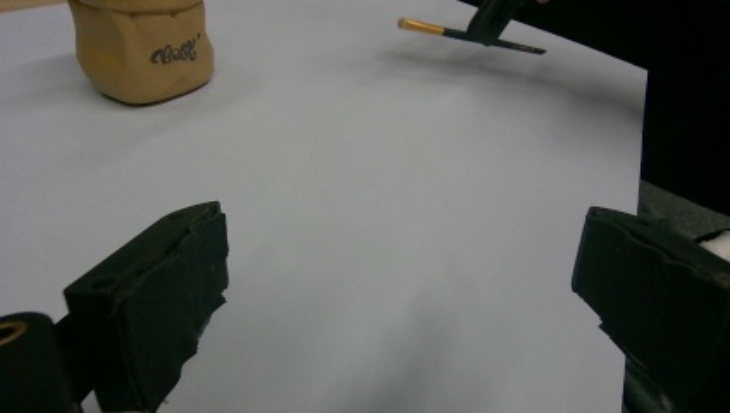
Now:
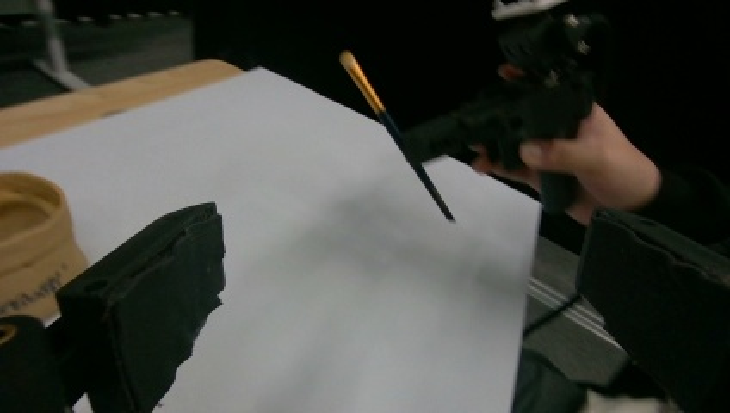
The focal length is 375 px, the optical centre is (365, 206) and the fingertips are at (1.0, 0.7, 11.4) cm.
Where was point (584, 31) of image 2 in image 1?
out of view
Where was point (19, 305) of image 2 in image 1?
[163, 58]
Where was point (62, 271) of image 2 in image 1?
[197, 39]
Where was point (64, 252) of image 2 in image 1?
[199, 22]
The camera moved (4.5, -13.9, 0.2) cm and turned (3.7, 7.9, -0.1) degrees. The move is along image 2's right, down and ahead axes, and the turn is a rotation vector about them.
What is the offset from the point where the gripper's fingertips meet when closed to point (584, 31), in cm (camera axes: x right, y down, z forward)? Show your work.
Match in image 1: out of view, so can't triangulate
Depth ≈ 24.0 cm
Right of the camera ≈ 14.2 cm
Down from the camera ≈ -11.4 cm
Offset = (right, down, depth) - fingertips = (14.2, -11.4, 24.0) - (1.0, 0.7, 11.4) = (13.2, -12.1, 12.6) cm
Between the fingers? no
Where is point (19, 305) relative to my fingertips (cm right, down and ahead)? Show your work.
Match in image 1: (163, 58)
Lens distortion: small
Without the rotation = (163, 58) rotated by (-3.7, -7.9, 0.1) degrees = (97, 73)
Parallax in y = 73 - 305 = -232 px
Pixels from centre = 73 - 206 = -133 px
Depth = (focal length × move down - pixels from centre × move ahead) / parallax = (375 × (-13.9) - (-133) × 0.2) / (-232) = (-5212.5 - (-26.6)) / (-232) = -5185.9 / (-232) = 22.4 cm
Right of the camera = (x - centre x) × depth / focal length = (19 - 365) × 22.4 / 375 = -20.7 cm
Down from the camera = (y - centre y) × depth / focal length = (305 - 206) × 22.4 / 375 = 5.9 cm
Offset = (right, down, depth) - fingertips = (-20.7, 5.9, 22.4) - (1.0, 0.7, 11.4) = (-21.7, 5.2, 11.0) cm
Between the fingers? no
